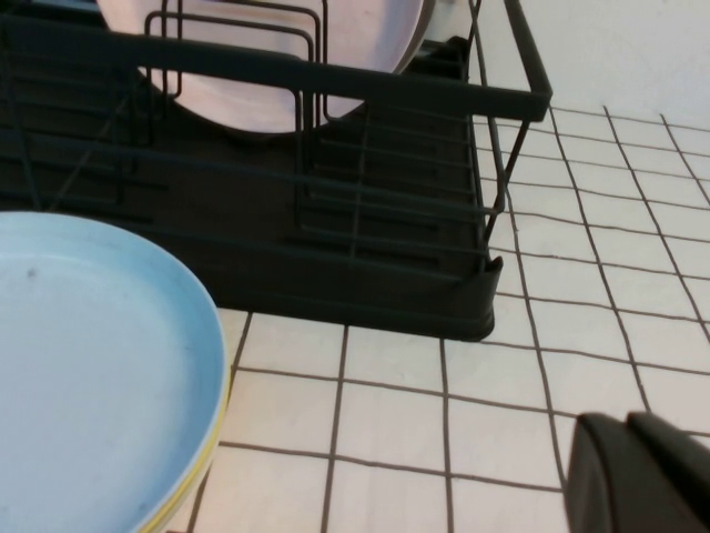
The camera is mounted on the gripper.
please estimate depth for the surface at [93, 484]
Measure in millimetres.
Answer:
Looks like 262 millimetres.
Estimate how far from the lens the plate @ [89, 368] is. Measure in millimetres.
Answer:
The plate @ [89, 368] sits about 301 millimetres away.
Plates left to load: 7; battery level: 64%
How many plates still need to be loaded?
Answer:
There are 7 plates left to load.
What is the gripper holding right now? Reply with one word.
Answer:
Nothing
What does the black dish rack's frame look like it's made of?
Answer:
It seems to be made of black-coated metal wire.
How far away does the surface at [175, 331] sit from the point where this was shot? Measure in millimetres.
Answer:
I'd estimate 312 millimetres.
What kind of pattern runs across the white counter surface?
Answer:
A grid of dark lines
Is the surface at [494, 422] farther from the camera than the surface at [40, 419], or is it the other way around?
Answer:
The surface at [494, 422] sits farther back.
